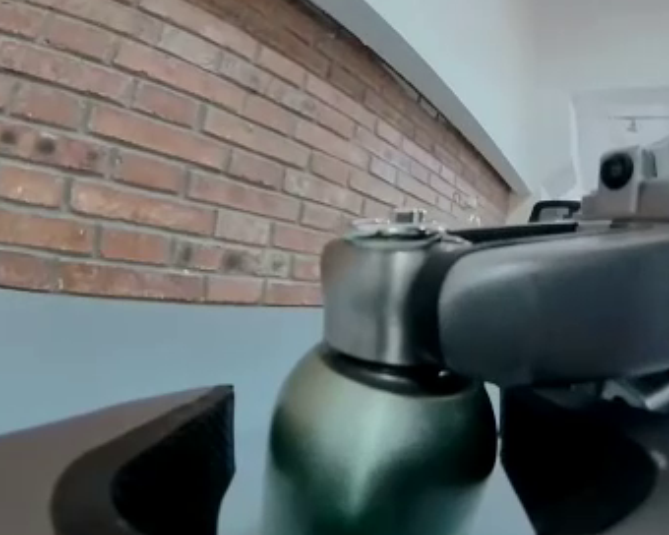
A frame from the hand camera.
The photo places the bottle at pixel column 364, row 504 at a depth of 80 mm.
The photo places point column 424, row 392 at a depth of 84 mm.
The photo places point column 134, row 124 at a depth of 393 mm.
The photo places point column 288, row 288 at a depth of 623 mm.
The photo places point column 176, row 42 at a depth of 399 mm.
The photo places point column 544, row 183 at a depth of 1369 mm.
